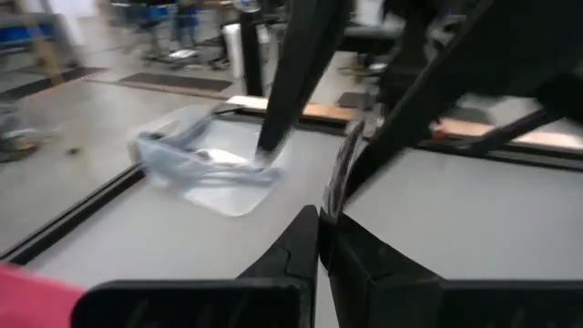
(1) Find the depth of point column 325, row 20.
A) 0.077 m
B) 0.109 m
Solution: A) 0.077 m
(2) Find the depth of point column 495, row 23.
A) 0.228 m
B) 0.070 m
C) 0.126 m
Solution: B) 0.070 m
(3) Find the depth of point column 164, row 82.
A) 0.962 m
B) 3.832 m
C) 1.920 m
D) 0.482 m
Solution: B) 3.832 m
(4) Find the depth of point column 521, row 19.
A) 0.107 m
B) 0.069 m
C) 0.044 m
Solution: B) 0.069 m
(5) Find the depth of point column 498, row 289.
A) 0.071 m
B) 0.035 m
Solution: B) 0.035 m
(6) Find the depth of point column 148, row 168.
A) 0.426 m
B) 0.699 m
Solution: A) 0.426 m
